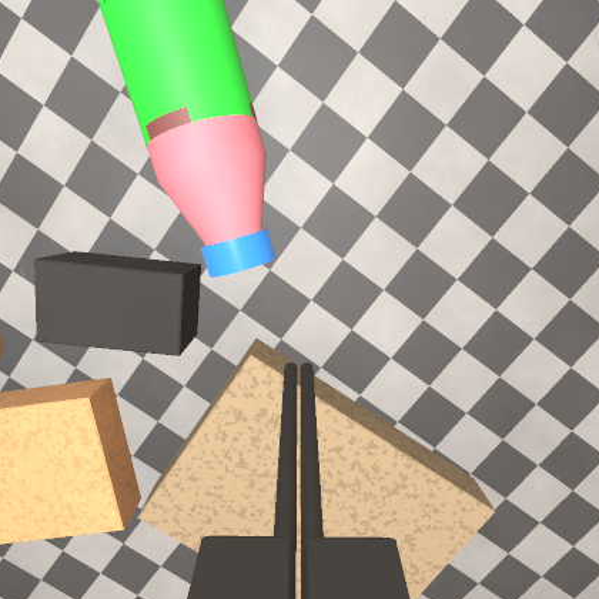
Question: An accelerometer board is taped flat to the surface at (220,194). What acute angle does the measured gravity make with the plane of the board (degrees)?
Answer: 68

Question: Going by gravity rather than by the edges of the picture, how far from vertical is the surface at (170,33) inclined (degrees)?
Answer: 81

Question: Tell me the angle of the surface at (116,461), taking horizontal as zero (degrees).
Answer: 90

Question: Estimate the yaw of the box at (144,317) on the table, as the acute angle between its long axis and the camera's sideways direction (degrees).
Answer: 6

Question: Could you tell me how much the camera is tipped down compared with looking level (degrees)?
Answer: 77

